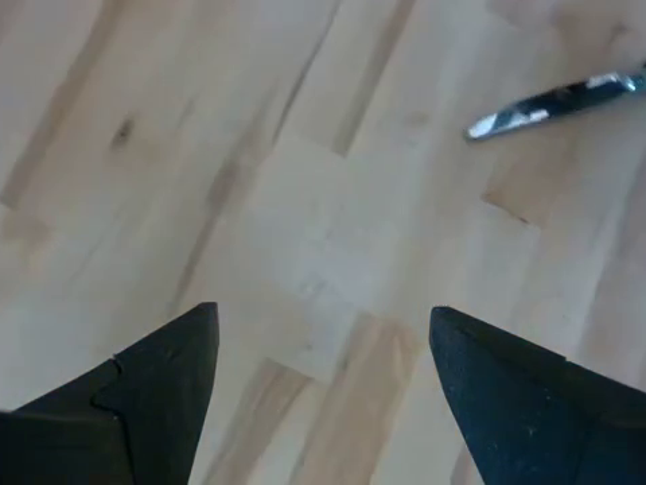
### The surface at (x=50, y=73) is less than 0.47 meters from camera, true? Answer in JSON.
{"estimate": true}

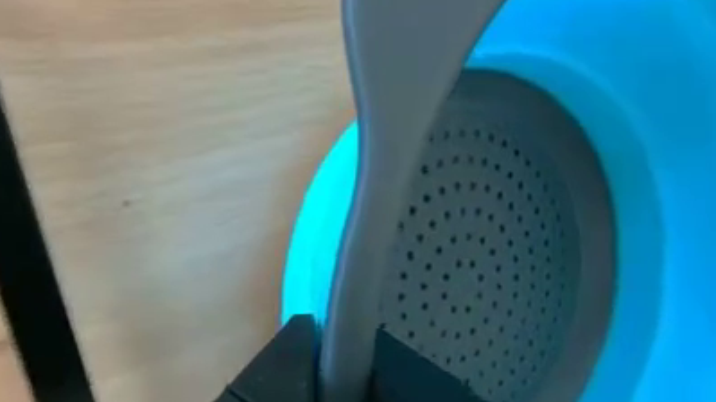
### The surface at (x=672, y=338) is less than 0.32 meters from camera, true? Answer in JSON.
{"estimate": true}

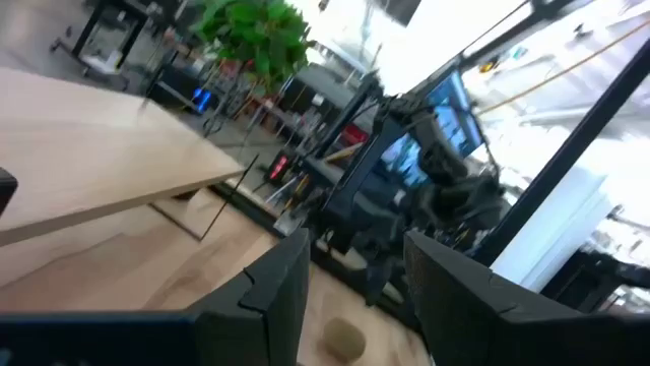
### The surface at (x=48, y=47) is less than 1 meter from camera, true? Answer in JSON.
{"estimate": false}

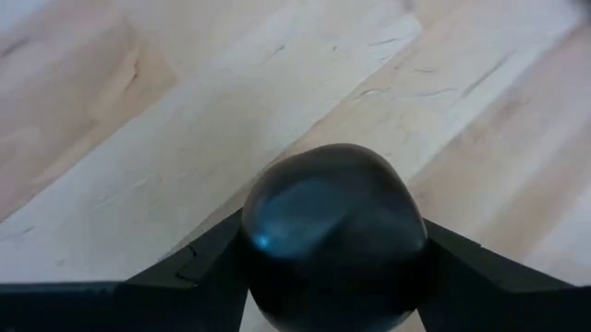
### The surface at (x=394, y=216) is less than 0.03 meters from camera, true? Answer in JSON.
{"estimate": false}

